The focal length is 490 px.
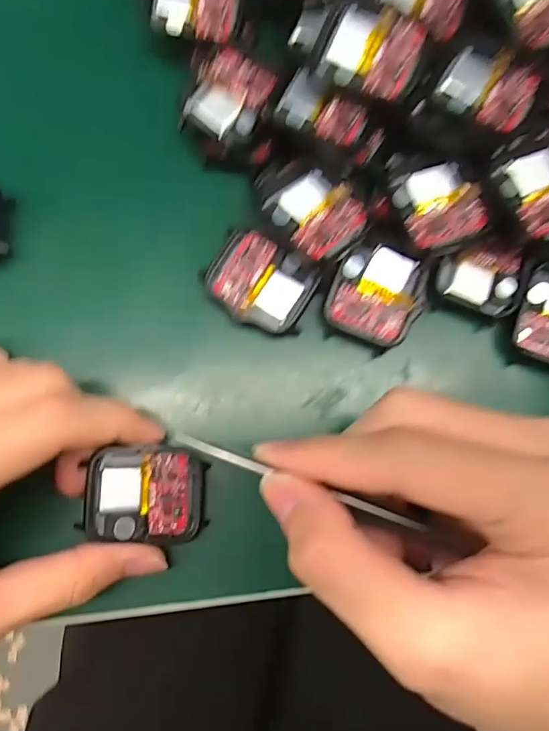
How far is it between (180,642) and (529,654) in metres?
0.290

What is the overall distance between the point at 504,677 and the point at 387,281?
14.5cm

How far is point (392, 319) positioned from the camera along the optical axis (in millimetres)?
208

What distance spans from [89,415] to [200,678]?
0.908ft

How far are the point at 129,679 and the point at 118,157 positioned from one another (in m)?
0.331

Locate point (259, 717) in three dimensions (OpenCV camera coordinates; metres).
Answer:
(-0.011, 0.243, 0.339)

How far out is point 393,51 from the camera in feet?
0.644

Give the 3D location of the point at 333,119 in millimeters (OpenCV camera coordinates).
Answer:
(24, -100, 199)

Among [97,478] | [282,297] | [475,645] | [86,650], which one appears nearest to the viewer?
[475,645]

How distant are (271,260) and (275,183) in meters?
0.031

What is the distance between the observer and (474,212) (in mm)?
204

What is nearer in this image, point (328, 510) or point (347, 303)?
point (328, 510)

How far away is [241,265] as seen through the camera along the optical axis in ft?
0.686

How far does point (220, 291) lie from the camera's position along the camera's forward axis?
0.679ft

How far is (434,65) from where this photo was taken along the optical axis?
0.210 m

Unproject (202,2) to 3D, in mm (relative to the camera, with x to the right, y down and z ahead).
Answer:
(-32, -160, 216)

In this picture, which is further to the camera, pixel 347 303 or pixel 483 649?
pixel 347 303

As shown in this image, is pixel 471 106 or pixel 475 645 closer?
pixel 475 645

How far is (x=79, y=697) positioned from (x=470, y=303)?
0.345 metres

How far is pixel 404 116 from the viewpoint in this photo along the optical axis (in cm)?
20.0

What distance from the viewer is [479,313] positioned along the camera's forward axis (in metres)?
0.215

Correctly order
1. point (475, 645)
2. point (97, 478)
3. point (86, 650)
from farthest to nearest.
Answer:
1. point (86, 650)
2. point (97, 478)
3. point (475, 645)

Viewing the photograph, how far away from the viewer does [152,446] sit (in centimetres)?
19.2
